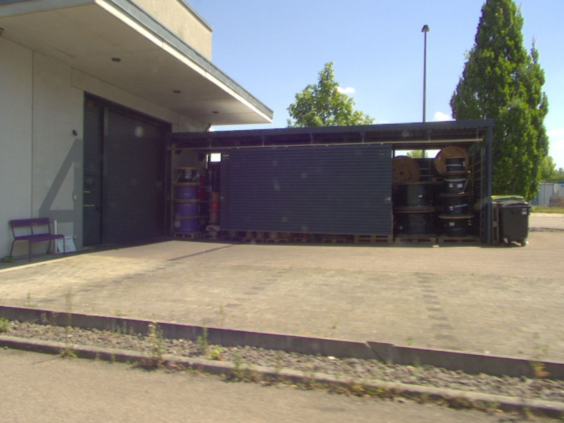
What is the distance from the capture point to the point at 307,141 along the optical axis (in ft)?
54.9

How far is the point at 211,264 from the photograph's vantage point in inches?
379

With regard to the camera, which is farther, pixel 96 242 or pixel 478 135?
pixel 478 135

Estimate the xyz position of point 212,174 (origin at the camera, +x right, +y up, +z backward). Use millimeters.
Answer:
(-2949, 1493, -18448)

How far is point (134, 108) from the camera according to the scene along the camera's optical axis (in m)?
14.1

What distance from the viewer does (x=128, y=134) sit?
14436 mm

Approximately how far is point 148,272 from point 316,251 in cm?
562

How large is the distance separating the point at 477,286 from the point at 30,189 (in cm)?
939

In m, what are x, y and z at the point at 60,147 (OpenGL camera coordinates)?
(-5.60, 1.55, -10.75)

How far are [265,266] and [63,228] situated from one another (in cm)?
552

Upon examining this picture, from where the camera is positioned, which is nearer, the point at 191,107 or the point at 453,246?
the point at 453,246

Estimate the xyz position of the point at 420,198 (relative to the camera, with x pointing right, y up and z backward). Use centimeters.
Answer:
(427, 40, -1447)

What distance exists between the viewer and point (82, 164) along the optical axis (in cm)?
1159

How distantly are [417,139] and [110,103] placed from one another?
33.6 ft

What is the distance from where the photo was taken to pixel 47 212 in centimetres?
1038

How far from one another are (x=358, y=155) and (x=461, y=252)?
13.7ft

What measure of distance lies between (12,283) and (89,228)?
19.1 feet

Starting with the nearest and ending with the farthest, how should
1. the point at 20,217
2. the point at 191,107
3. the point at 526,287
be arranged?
the point at 526,287 < the point at 20,217 < the point at 191,107

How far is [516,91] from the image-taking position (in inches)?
693

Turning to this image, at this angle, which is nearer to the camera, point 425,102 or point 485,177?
point 485,177

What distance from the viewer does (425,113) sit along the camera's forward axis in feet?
64.1

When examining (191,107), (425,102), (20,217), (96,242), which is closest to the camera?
(20,217)

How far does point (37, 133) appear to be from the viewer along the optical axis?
9.98 metres
